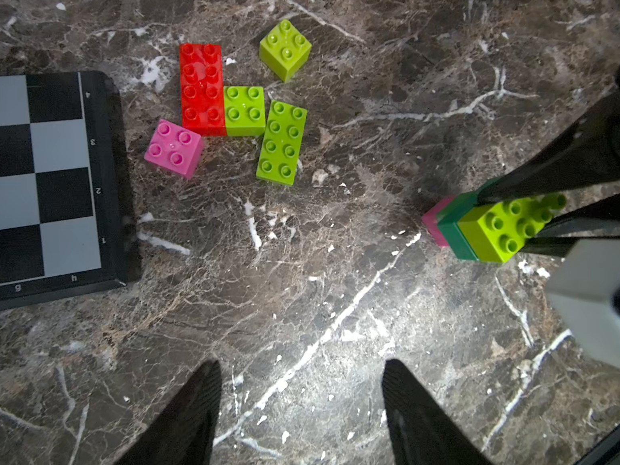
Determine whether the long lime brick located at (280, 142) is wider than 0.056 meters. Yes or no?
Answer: no
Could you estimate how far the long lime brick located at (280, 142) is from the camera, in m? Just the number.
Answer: 0.227
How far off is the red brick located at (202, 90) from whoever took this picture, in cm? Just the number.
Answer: 20.9
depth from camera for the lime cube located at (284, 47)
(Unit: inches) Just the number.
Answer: 8.7
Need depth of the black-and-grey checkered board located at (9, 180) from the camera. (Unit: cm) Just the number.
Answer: 17.4
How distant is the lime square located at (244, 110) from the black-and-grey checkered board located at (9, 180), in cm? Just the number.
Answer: 16.0
